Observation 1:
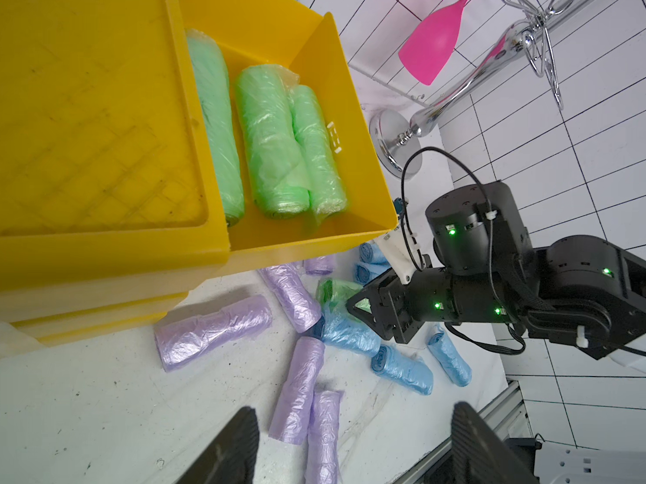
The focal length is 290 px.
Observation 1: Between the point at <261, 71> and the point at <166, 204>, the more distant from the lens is the point at <261, 71>.
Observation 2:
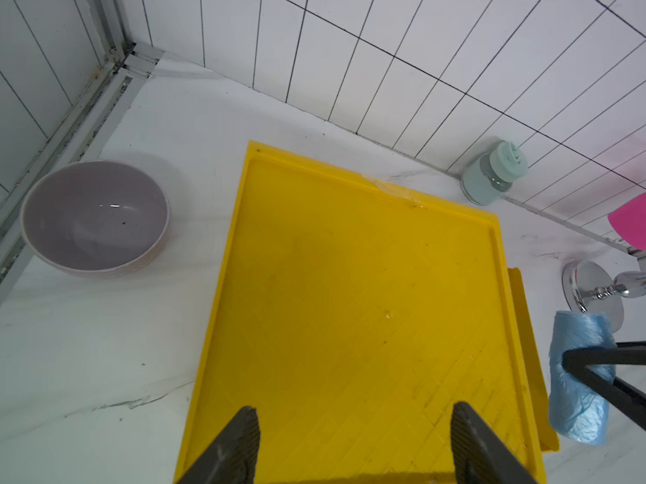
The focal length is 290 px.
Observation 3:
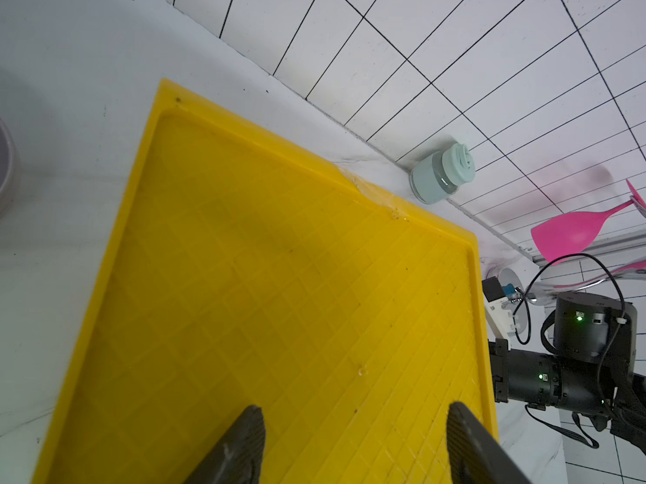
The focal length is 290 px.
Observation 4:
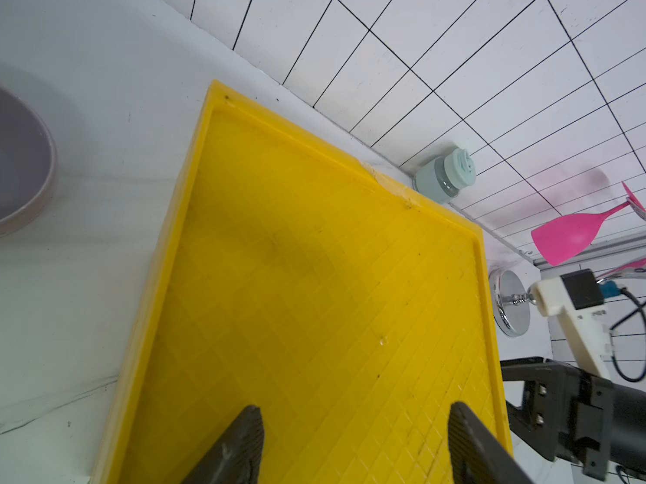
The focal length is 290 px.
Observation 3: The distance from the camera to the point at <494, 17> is 33.9 cm.
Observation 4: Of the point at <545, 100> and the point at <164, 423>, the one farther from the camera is the point at <545, 100>.
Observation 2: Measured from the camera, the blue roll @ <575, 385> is 22.2 cm away.
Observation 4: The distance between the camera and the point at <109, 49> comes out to 33.3 cm.
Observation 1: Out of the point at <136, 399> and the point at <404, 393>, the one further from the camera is the point at <404, 393>.
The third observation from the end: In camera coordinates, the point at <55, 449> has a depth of 27.5 cm.
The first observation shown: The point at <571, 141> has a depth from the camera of 59.5 cm.
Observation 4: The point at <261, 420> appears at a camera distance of 9.7 cm.
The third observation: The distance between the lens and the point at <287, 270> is 12.1 cm.
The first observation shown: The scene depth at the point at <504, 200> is 22.1 cm.
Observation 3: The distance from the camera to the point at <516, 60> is 37.5 cm.
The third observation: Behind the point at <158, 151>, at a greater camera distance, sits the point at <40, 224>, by 15.3 cm.
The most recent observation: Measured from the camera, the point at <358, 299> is 14.1 cm away.
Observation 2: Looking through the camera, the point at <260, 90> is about 51.5 cm away.
